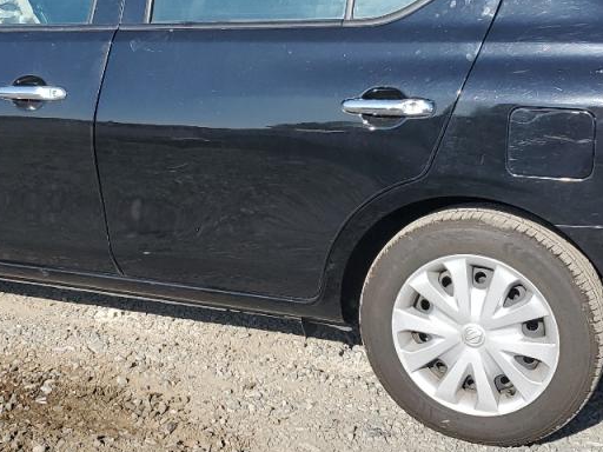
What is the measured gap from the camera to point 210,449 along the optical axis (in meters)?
3.57

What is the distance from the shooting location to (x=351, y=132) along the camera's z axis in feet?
11.2

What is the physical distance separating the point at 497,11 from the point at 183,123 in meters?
1.03

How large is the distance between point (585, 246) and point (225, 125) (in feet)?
3.76

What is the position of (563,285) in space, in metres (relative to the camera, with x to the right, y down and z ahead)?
(0.74, 0.17, 3.27)

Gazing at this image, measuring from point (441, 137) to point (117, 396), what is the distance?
4.79ft

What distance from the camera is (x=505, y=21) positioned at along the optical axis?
3.29 meters

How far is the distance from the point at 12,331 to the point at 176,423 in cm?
103

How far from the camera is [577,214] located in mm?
3219

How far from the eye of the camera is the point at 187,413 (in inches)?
149

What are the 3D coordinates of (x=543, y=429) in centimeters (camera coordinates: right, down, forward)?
(71, 60, 342)

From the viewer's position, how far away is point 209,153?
3607 millimetres

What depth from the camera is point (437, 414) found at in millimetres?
3539

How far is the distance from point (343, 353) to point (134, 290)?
0.83 meters

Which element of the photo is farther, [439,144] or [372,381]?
[372,381]

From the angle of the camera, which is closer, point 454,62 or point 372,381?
point 454,62

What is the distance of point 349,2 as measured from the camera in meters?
3.51

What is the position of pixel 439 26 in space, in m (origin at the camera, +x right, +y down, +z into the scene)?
(0.41, -0.59, 3.36)

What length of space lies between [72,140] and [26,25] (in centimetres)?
50

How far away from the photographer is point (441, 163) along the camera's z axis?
331 cm
